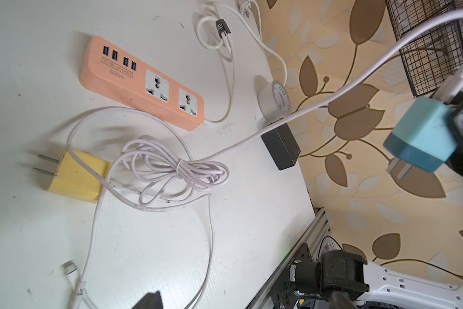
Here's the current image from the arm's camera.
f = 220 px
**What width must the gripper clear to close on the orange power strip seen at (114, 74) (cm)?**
5.7 centimeters.

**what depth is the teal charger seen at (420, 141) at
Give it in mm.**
175 millimeters.

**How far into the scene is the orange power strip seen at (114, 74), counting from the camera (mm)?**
250 millimeters.

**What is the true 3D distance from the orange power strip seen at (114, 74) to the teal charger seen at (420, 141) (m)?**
0.316 meters.

